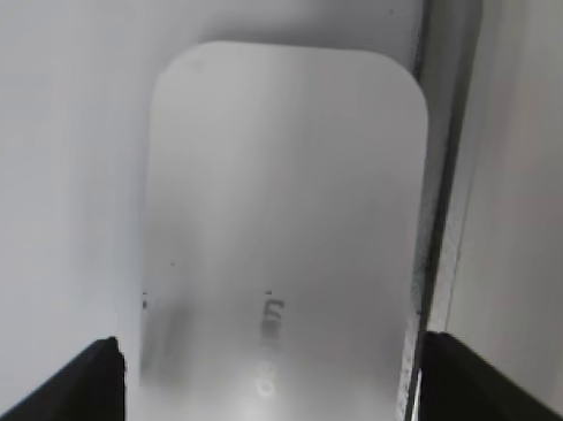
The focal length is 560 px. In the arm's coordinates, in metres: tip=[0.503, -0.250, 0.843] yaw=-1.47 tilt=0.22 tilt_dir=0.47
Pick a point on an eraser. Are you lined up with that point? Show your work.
Eraser: at (283, 289)
Spot straight below the gripper: (272, 346)
Gap right in the image ≈ 0.002 m
Gap up in the image ≈ 0.014 m
Image right, in the arm's axes = (cos(yaw), sin(yaw)) = (cos(-1.47), sin(-1.47)) = (0.101, -0.995)
Image up, in the arm's axes = (-sin(yaw), cos(yaw)) = (0.995, 0.101)
Move = gap right × image right + gap up × image up = 0.002 × (0.101, -0.995) + 0.014 × (0.995, 0.101) = (0.014, -0.001) m
Target = tip + move = (0.503, -0.250) + (0.014, -0.001) = (0.517, -0.251) m
Length of the move = √(0.014² + (-0.001)²) = 0.014 m
Lined up (within 0.02 m)? 0.014 < 0.02, so yes
